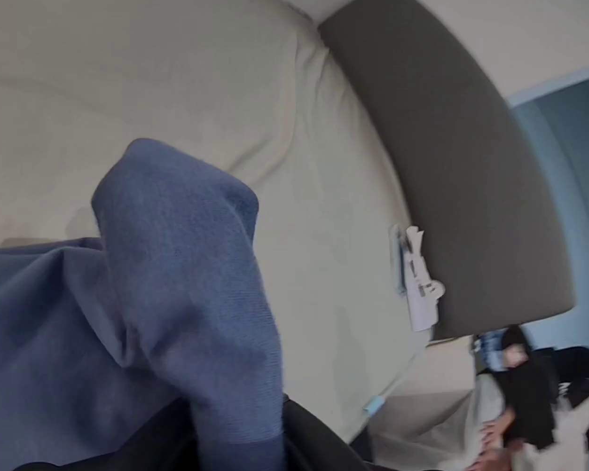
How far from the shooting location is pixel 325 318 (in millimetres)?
326

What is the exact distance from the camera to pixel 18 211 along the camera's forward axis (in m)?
0.10

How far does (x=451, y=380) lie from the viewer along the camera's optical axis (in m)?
0.69

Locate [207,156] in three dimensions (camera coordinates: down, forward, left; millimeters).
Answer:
(-81, 252, 85)

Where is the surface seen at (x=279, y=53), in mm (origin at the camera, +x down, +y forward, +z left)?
(-426, 539, 16)

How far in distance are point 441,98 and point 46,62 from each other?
1.01 m

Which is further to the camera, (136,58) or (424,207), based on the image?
(424,207)

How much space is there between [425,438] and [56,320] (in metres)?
0.94

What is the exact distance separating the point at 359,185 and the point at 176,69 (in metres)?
0.42

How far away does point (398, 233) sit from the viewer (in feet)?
2.20

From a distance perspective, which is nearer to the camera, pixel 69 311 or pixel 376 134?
pixel 69 311

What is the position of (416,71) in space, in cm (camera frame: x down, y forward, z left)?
(-60.1, 82.6, -47.1)

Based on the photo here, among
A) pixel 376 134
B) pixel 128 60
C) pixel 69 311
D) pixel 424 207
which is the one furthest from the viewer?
pixel 376 134

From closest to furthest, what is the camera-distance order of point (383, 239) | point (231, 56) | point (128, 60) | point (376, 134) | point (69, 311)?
point (69, 311)
point (128, 60)
point (231, 56)
point (383, 239)
point (376, 134)

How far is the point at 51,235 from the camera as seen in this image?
0.395ft

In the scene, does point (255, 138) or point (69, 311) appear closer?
point (69, 311)

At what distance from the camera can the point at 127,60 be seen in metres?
0.21

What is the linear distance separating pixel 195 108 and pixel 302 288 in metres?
0.24

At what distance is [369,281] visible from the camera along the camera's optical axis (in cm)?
45.9

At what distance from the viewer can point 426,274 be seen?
76.2 cm

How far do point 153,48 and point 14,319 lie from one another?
0.32m

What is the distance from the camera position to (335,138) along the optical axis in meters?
0.57

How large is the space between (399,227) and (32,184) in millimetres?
753
